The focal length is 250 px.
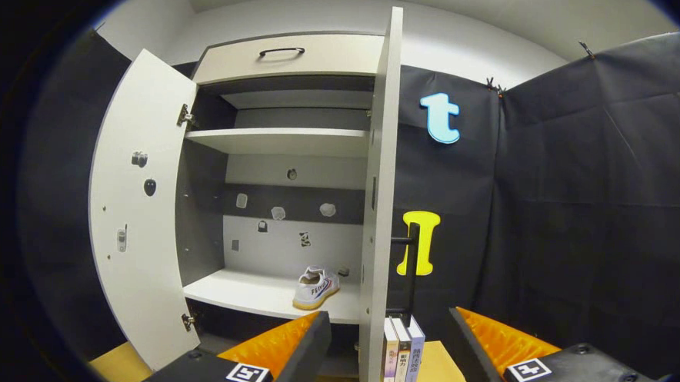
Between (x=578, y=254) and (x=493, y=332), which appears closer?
(x=493, y=332)

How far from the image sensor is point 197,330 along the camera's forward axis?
516mm

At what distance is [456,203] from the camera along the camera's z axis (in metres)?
0.999

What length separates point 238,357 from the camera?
0.080 meters

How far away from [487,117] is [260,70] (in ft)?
3.539

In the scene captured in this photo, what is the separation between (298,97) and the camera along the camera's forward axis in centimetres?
67.8

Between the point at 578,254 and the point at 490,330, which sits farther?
the point at 578,254

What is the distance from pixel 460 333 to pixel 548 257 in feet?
2.827

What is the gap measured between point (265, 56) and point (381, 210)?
1.763ft

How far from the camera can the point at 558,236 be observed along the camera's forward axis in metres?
0.587

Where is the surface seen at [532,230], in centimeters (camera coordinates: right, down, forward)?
(73.2, 16.7, 72.3)

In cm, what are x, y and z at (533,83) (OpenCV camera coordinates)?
(85.7, -59.8, 77.6)

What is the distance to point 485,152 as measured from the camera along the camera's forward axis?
1.017 m

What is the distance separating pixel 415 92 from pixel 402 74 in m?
0.137

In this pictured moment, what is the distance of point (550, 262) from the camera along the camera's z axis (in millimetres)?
596

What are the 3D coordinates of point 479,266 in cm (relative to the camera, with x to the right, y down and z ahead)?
(64.8, 40.6, 97.5)

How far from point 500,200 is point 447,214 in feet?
0.901

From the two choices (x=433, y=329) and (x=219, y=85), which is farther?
(x=433, y=329)

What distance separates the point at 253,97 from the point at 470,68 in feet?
3.842

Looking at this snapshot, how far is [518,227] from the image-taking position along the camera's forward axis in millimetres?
808

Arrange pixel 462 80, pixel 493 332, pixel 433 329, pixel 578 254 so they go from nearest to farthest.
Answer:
1. pixel 493 332
2. pixel 578 254
3. pixel 433 329
4. pixel 462 80

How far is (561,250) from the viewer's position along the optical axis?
55.8cm

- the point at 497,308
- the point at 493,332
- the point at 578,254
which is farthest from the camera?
the point at 497,308
